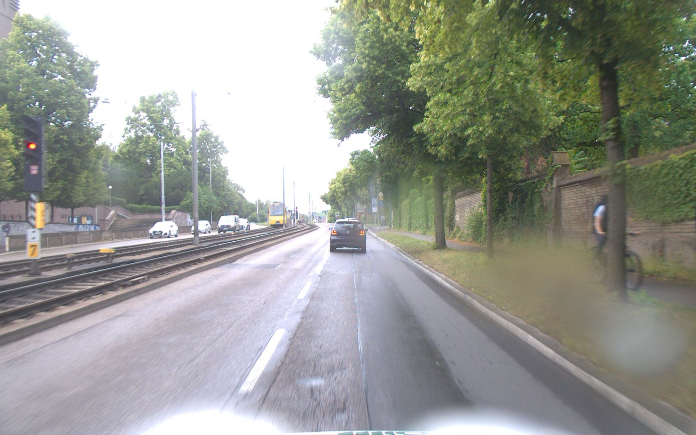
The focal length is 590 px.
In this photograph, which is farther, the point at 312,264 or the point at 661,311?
the point at 312,264

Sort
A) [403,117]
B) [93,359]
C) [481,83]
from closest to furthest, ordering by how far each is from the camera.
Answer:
[93,359]
[481,83]
[403,117]

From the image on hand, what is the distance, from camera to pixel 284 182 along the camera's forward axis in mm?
71348

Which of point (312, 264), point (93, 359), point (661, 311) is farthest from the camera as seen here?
point (312, 264)

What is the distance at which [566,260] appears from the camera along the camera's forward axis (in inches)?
664

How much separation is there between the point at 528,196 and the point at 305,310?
1446cm

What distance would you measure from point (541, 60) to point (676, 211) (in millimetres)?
4814

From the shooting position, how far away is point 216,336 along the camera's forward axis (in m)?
7.32

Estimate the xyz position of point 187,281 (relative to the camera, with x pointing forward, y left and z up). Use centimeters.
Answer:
(1343, 381, -147)

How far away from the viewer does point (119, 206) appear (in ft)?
259

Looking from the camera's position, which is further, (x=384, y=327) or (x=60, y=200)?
(x=60, y=200)

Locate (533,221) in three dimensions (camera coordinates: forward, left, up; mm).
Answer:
(21515, -6587, -253)

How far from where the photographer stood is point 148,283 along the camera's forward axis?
11.9 metres

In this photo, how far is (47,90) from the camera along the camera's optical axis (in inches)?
1579

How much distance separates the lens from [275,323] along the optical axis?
329 inches

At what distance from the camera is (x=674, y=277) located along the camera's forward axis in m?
12.0

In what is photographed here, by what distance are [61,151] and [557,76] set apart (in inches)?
1561

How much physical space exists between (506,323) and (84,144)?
4260 centimetres

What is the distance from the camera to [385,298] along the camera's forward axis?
10911 millimetres

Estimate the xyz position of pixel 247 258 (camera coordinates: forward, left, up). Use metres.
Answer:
(20.33, 3.70, -1.48)

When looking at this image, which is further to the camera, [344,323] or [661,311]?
[344,323]

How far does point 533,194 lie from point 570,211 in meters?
3.07

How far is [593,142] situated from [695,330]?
31.0m
